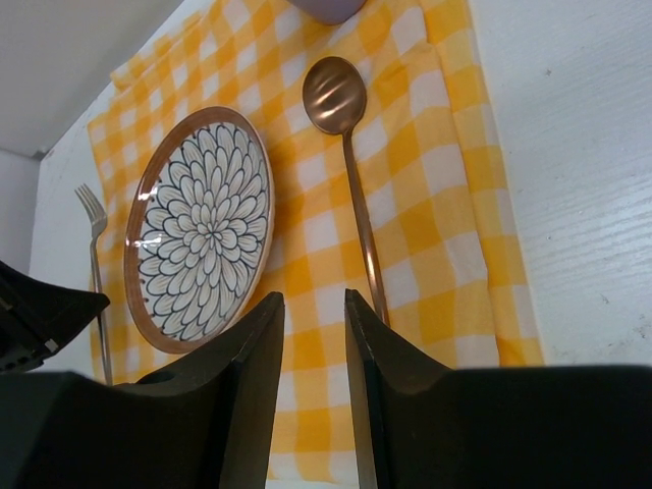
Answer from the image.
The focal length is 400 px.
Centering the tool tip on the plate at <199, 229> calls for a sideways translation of 11.2cm left.
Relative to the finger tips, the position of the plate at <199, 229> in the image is higher.
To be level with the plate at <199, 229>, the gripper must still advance 16.8cm.
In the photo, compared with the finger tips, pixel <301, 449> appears lower.
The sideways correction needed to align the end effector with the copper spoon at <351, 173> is 2.2cm right.
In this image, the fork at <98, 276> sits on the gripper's left.
